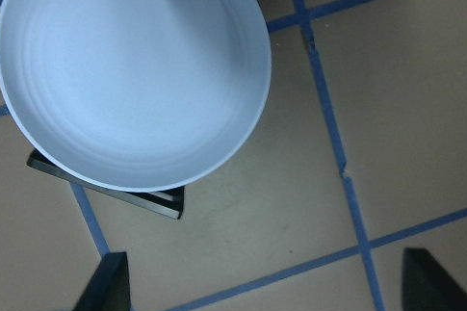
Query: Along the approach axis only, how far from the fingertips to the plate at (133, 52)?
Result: 19.4 cm.
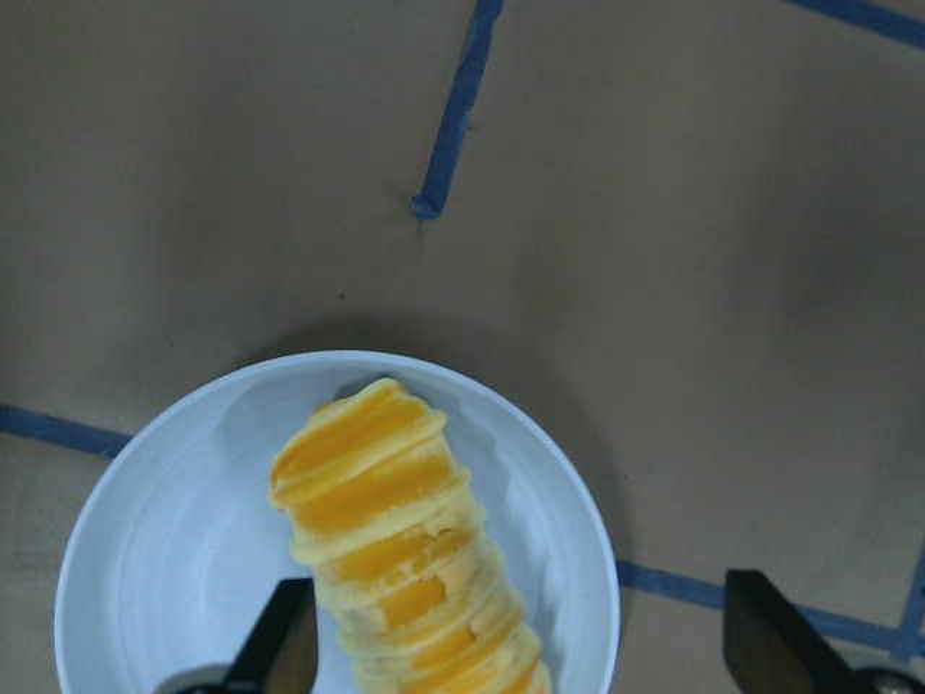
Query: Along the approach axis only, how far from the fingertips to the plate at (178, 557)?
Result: 9.1 cm.
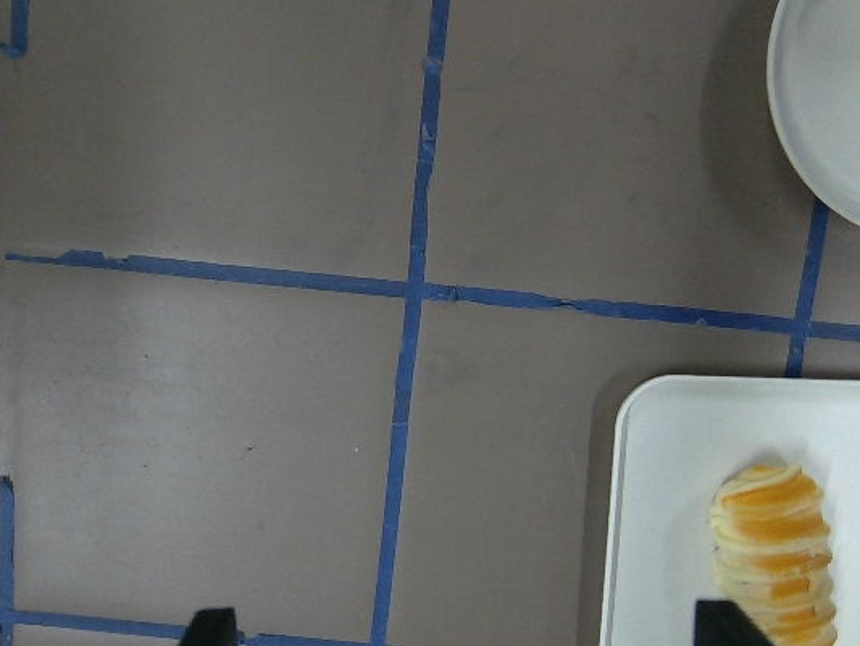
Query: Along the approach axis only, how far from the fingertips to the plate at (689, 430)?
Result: 30.4 cm.
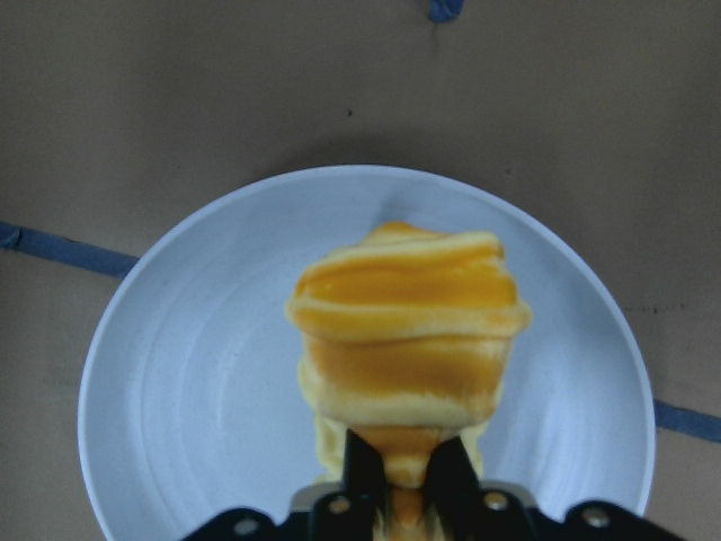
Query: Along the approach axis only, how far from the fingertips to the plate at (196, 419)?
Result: 4.5 cm.
